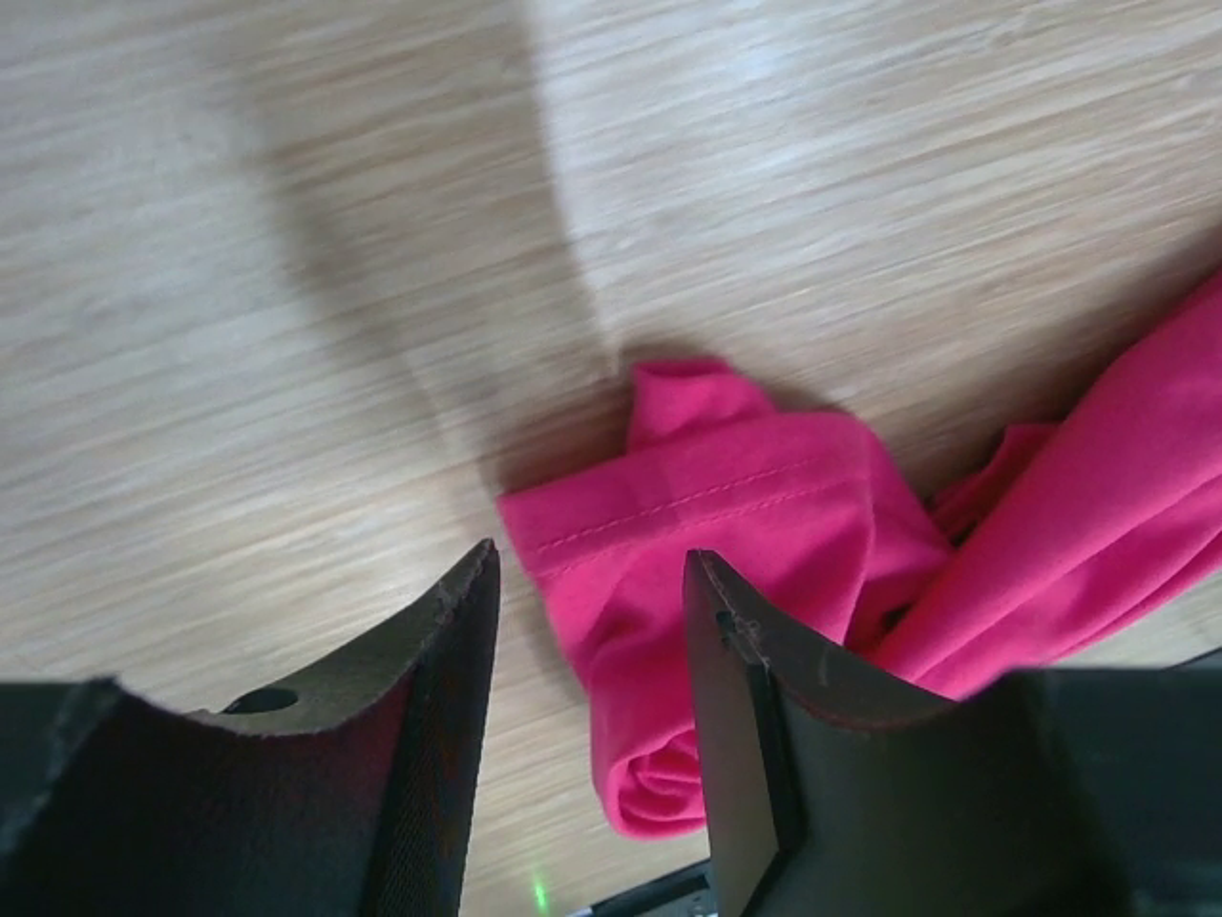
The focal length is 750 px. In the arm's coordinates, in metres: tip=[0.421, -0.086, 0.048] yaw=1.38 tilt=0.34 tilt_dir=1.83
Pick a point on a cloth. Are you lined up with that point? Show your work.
Cloth: at (1089, 520)
Where the gripper would land: (570, 493)
Gap right in the image ≈ 0.130 m
Gap up in the image ≈ -0.024 m
Image right, in the arm's axes = (cos(yaw), sin(yaw)) = (cos(1.38), sin(1.38)) = (0.190, 0.982)
Image up, in the arm's axes = (-sin(yaw), cos(yaw)) = (-0.982, 0.190)
Move = gap right × image right + gap up × image up = 0.130 × (0.190, 0.982) + (-0.024) × (-0.982, 0.190) = (0.048, 0.123) m
Goal = tip + move = (0.421, -0.086) + (0.048, 0.123) = (0.469, 0.037) m
Distance to move = √(0.048² + 0.123²) = 0.132 m
Lined up (within 0.02 m)? 0.132 ≥ 0.02, so no
